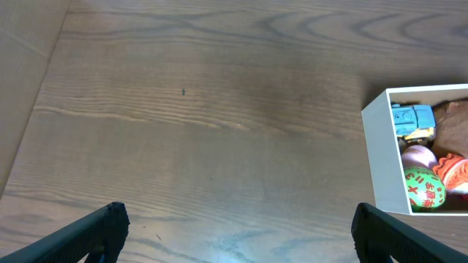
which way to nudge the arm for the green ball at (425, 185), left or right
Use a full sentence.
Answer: The side of the gripper that the green ball at (425, 185) is on is the right.
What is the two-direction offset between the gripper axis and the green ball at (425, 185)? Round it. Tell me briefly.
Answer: You'd move 26 cm right and 14 cm down.
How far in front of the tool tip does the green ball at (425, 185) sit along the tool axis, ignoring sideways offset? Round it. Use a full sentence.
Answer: Projected onto the approach axis, the distance from the fingertips to the green ball at (425, 185) comes to 19 cm.
